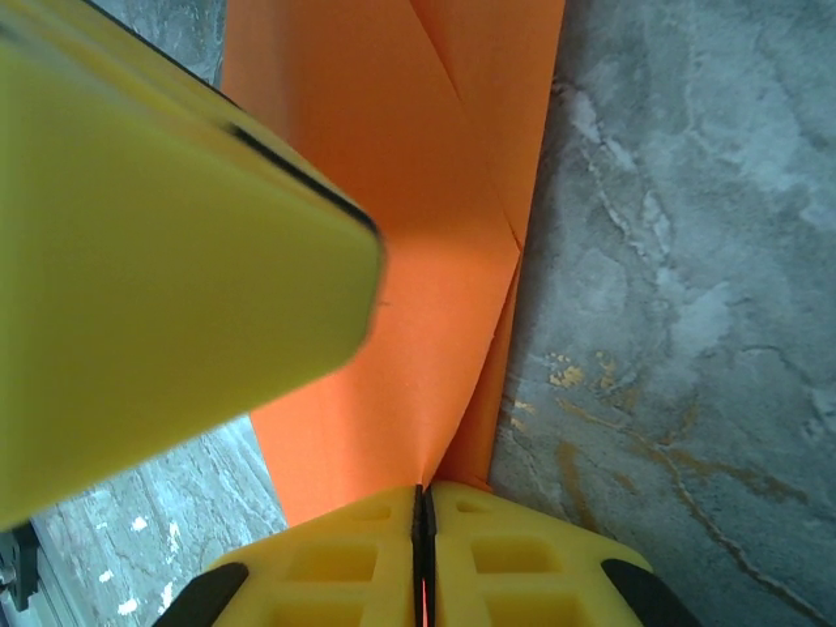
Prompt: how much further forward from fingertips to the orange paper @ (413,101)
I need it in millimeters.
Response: 21mm

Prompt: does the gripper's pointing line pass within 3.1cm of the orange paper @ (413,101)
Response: No

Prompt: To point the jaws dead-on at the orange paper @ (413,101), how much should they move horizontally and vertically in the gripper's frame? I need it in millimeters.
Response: 2mm to the left, then 68mm up

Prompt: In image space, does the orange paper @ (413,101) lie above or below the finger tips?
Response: Above

